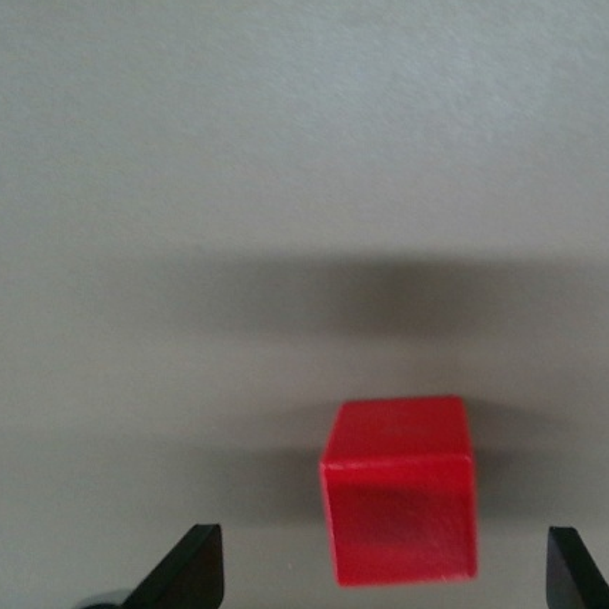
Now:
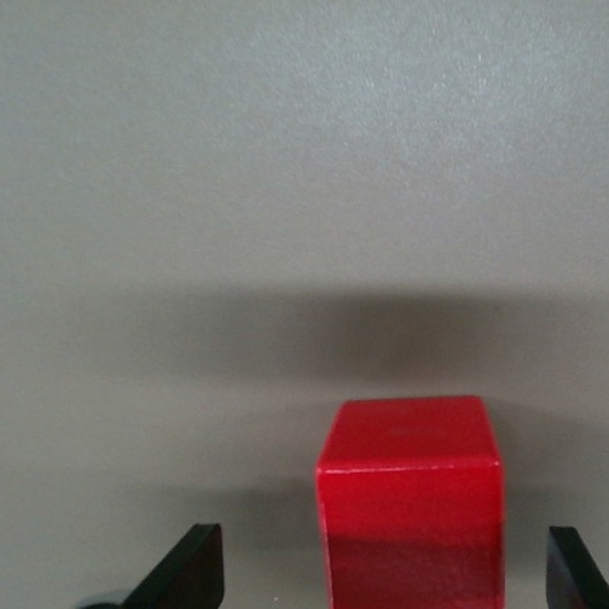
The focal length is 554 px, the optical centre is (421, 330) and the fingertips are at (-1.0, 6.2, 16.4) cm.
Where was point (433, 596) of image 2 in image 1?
[419, 565]
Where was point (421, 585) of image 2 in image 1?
[409, 556]
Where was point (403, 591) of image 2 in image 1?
[394, 561]
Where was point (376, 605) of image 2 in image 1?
[373, 572]
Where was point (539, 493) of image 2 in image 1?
[529, 455]
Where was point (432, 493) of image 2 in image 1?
[416, 483]
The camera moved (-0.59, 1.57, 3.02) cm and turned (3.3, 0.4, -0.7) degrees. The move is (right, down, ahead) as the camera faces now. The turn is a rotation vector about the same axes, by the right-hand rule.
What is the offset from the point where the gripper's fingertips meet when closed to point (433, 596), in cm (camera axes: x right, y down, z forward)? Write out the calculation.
In image 1: (419, 565)
Lens distortion: small
Corrected for the turn = (419, 565) rotated by (-3.3, -0.4, 0.7) degrees = (412, 604)
Shift in x = 412 - 433 = -21 px
Pixels from centre = 412 - 421 = -9 px
Depth = (focal length × move right - pixels from centre × move ahead) / shift = (554 × (-0.59) - (-9) × 3.02) / (-21) = (-326.86 - (-27.18)) / (-21) = -299.68 / (-21) = 14.3 cm
Right of the camera = (x - centre x) × depth / focal length = (433 - 421) × 14.3 / 554 = 0.3 cm
Down from the camera = (y - centre y) × depth / focal length = (596 - 330) × 14.3 / 554 = 6.9 cm
Offset = (right, down, depth) - fingertips = (0.3, 6.9, 14.3) - (-1.0, 6.2, 16.4) = (1.3, 0.7, -2.1) cm
Between the fingers? yes
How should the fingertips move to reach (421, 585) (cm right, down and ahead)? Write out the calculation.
In image 1: (409, 556)
Lens distortion: small
Corrected for the turn = (409, 556) rotated by (-3.3, -0.4, 0.7) degrees = (402, 594)
Shift in x = 402 - 421 = -19 px
Pixels from centre = 402 - 421 = -19 px
Depth = (focal length × move right - pixels from centre × move ahead) / shift = (554 × (-0.59) - (-19) × 3.02) / (-19) = (-326.86 - (-57.38)) / (-19) = -269.48 / (-19) = 14.2 cm
Right of the camera = (x - centre x) × depth / focal length = (421 - 421) × 14.2 / 554 = 0.0 cm
Down from the camera = (y - centre y) × depth / focal length = (585 - 330) × 14.2 / 554 = 6.5 cm
Offset = (right, down, depth) - fingertips = (0.0, 6.5, 14.2) - (-1.0, 6.2, 16.4) = (1.0, 0.3, -2.2) cm
Between the fingers? yes
